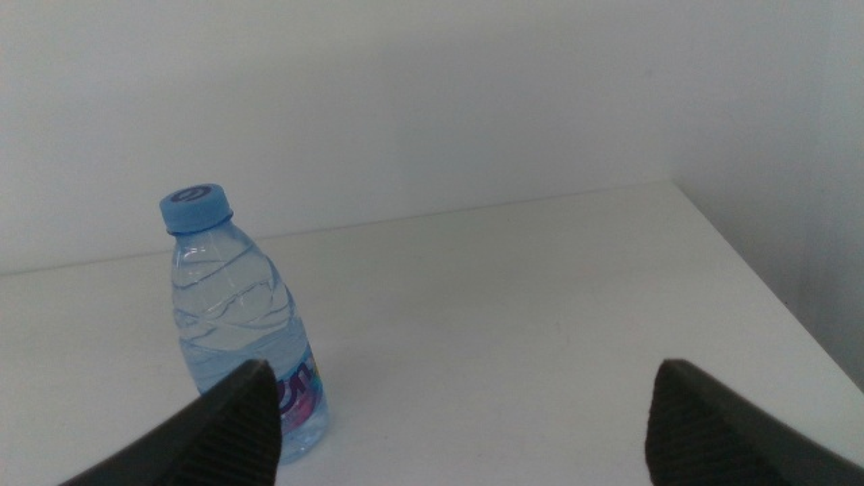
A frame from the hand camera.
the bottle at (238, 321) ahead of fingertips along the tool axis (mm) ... 181
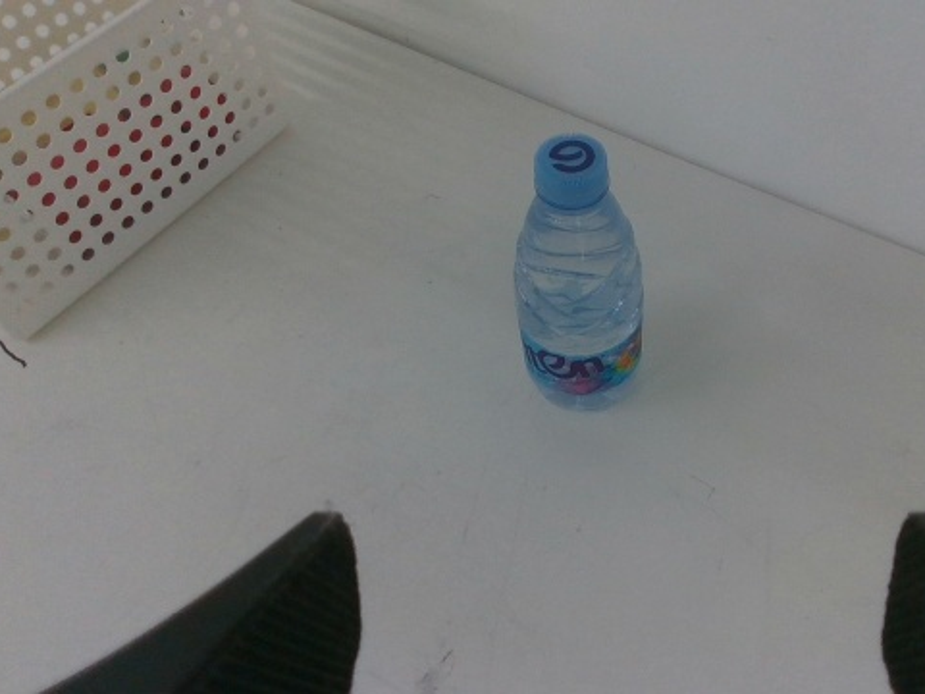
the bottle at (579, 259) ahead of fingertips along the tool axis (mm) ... 278
